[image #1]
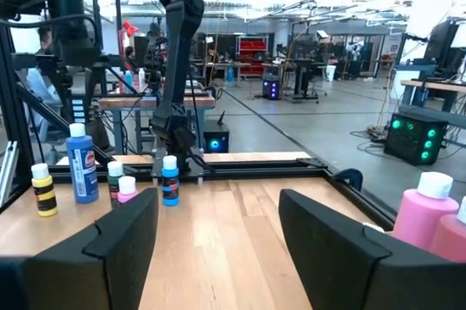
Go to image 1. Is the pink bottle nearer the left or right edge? right
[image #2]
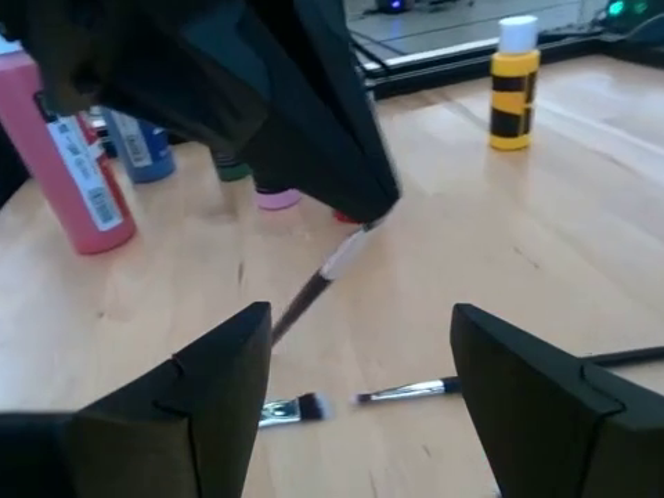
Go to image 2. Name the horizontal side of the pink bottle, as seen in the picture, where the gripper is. right
